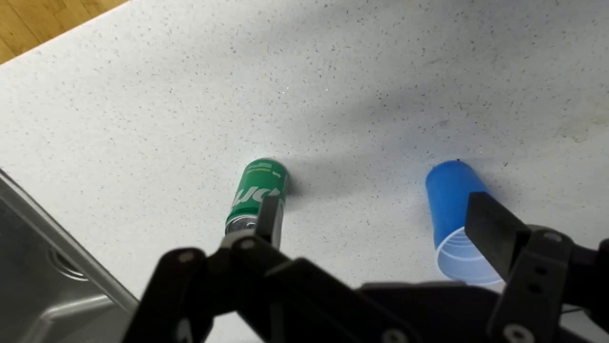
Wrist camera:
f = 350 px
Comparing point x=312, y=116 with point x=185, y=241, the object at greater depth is point x=185, y=241.
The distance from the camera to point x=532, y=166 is 38.9 cm.
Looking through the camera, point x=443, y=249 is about 35.1 cm away.
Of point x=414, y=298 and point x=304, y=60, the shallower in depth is point x=414, y=298.
